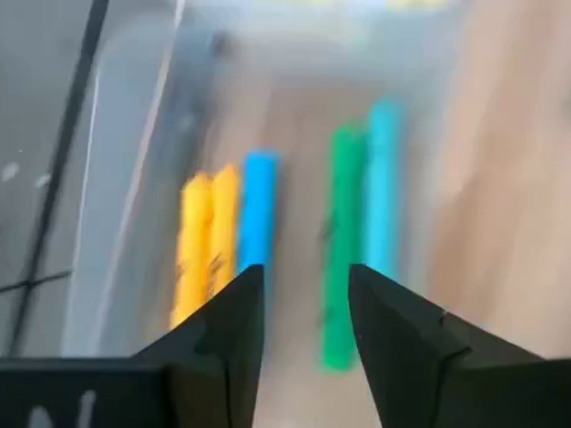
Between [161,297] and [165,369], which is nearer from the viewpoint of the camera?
[165,369]

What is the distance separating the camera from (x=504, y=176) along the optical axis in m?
0.18

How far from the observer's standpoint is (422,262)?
7.53 inches

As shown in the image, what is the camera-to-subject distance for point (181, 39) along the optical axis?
0.23 m

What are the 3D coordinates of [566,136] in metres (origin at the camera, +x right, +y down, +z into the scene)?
(0.128, -0.035, 0.177)

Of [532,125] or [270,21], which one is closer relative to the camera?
[532,125]

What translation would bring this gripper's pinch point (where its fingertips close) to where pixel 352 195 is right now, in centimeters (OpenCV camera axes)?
(2.5, -2.9, 7.9)

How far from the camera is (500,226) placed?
7.19 inches

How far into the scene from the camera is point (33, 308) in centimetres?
26.0

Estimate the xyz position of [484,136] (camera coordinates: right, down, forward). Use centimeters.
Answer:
(9.5, -3.7, 18.7)

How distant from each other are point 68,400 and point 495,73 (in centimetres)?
21.2

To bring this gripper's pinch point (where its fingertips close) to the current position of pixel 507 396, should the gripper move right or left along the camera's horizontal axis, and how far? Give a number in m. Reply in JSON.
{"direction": "right", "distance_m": 0.019}

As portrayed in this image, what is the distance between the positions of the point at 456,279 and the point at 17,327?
0.29m

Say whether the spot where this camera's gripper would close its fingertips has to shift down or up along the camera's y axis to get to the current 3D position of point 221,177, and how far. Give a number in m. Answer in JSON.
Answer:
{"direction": "up", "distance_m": 0.040}

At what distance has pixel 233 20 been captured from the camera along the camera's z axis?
0.22 m

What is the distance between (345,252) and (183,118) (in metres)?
0.12

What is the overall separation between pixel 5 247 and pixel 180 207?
0.15m

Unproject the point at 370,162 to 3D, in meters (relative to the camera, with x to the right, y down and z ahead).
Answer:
(0.041, -0.025, 0.187)

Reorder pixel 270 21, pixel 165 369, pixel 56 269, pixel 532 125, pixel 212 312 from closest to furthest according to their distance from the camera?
pixel 165 369, pixel 212 312, pixel 532 125, pixel 270 21, pixel 56 269

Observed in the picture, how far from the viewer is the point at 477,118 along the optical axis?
188 mm

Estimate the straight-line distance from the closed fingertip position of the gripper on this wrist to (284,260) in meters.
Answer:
0.10

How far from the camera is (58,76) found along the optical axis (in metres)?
0.26

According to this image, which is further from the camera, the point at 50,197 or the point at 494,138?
the point at 50,197

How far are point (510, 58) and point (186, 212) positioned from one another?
0.18 meters

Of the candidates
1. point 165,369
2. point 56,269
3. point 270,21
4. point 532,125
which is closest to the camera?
point 165,369

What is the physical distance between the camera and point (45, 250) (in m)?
0.26

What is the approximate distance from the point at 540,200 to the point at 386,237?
73 mm
